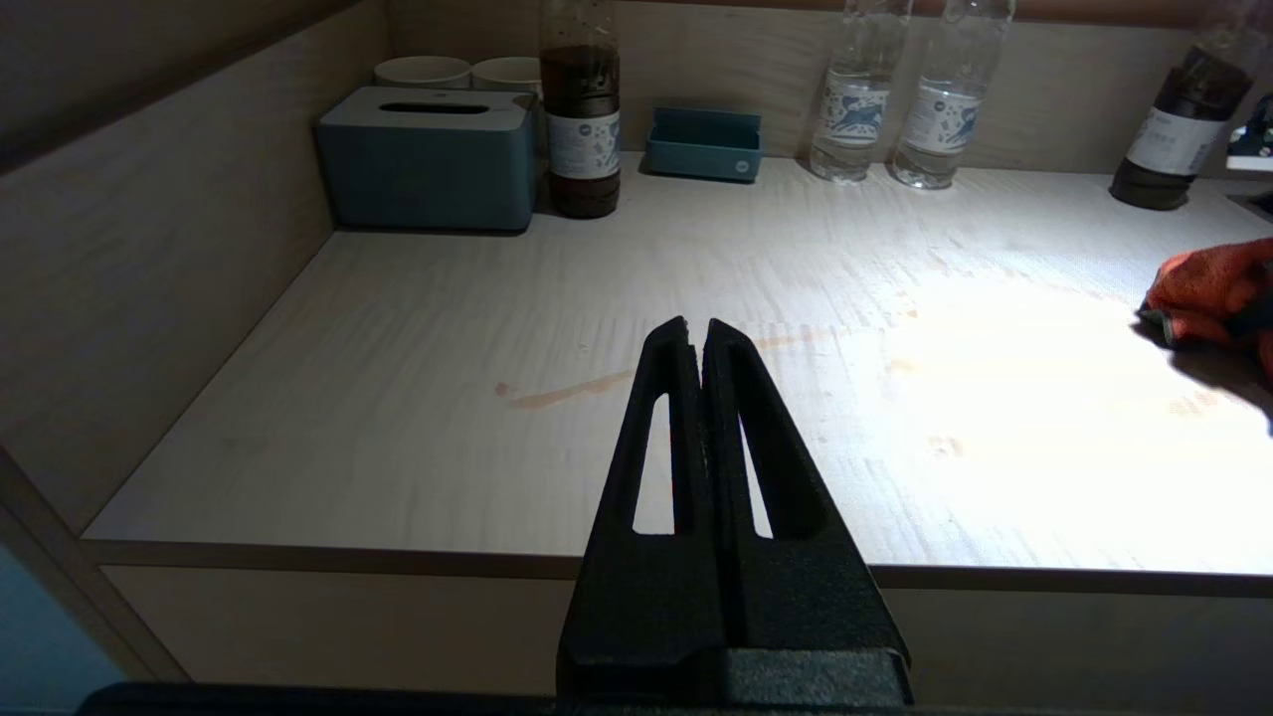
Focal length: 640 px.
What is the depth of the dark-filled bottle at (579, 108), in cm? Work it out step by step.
Real size ≈ 5.9 cm
Edge pixels: (544, 108), (619, 108)
Apparent size = 619 - 544 = 75 px
Distance from the camera = focal length · real size / apparent size = 640 · 5.9 / 75 = 50.3 cm
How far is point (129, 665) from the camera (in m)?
0.33
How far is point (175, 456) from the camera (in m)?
0.33
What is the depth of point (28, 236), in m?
0.26
